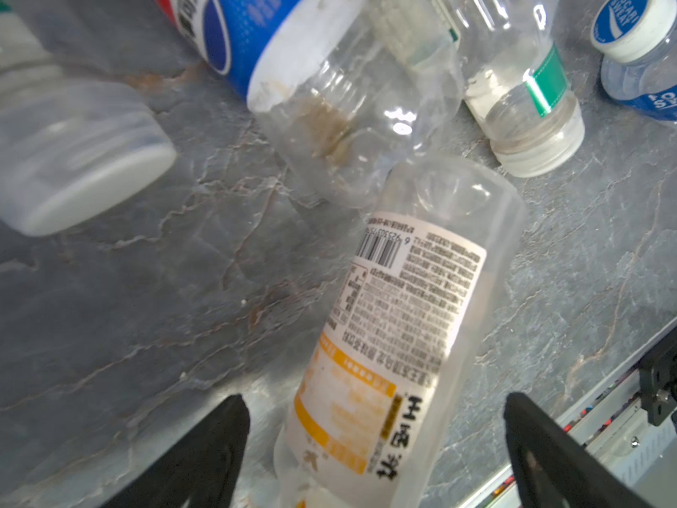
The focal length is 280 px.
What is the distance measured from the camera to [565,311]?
194 mm

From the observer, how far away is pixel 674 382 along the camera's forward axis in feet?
0.801

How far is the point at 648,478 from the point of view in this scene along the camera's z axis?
0.858 ft

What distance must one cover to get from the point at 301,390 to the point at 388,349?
0.131 ft

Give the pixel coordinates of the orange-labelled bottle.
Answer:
(402, 316)

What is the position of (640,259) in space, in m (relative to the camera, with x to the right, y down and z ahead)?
(0.264, 0.005, 0.220)

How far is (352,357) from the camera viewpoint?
0.308 ft

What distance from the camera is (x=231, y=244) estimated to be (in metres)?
0.122

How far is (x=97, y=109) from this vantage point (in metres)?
0.070

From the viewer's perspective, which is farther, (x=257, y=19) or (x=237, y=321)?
(x=237, y=321)

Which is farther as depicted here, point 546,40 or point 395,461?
point 546,40

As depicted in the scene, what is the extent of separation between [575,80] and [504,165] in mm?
97

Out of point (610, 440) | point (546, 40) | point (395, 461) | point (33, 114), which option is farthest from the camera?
point (610, 440)

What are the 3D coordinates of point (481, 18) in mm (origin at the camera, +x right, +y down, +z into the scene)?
(48, -74, 90)

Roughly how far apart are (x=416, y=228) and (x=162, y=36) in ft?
0.359

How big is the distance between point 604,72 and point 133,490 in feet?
0.975

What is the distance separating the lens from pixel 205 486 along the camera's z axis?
3.45 inches

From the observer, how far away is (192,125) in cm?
11.3
